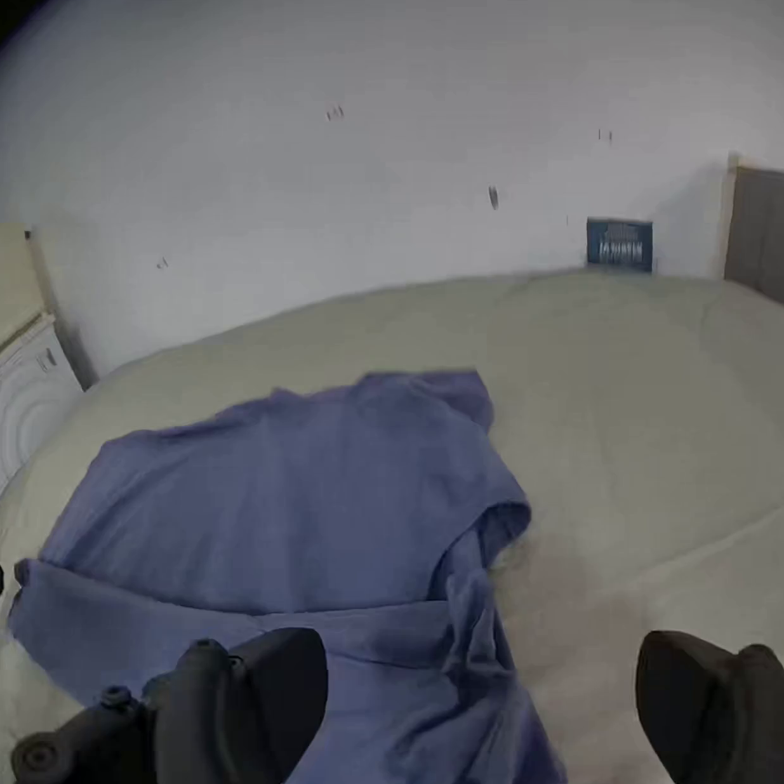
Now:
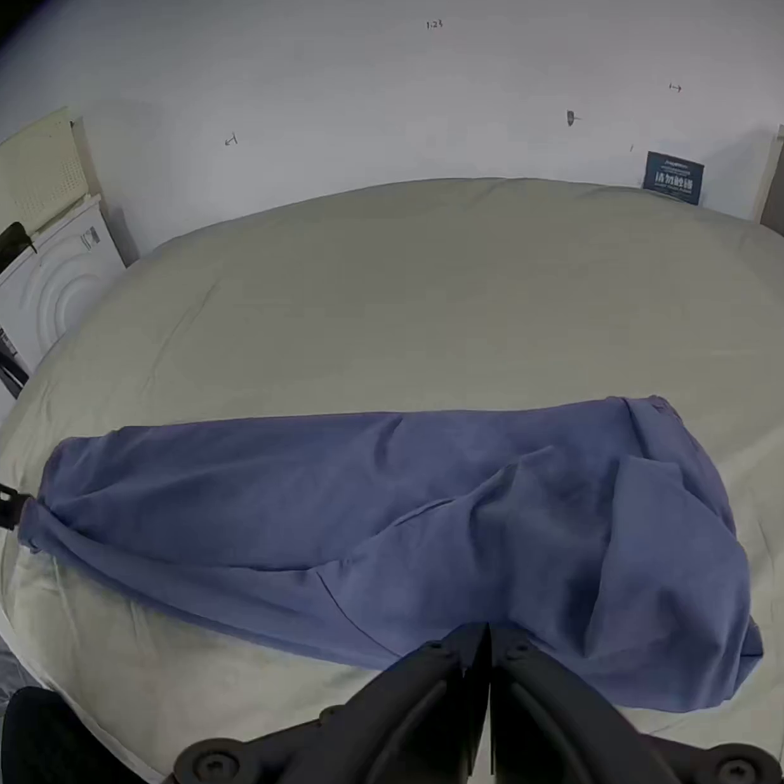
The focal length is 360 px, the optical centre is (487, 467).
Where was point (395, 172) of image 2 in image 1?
[319, 288]
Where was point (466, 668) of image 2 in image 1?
on the gripper
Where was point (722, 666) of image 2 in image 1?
moved
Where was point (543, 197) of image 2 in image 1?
[461, 306]
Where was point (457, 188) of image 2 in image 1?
[373, 305]
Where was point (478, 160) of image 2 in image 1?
[403, 264]
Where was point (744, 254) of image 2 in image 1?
[712, 334]
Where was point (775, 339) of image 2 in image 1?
[763, 491]
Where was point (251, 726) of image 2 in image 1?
out of view
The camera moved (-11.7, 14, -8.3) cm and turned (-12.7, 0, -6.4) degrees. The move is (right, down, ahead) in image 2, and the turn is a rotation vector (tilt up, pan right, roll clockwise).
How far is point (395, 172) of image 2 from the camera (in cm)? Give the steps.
In image 1: (319, 288)
Lens distortion: too large to triangulate
Depth by eye: about 75.4 cm
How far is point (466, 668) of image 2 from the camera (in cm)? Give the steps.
In image 1: it moves with the camera, so can't triangulate
Depth by eye: about 7.8 cm
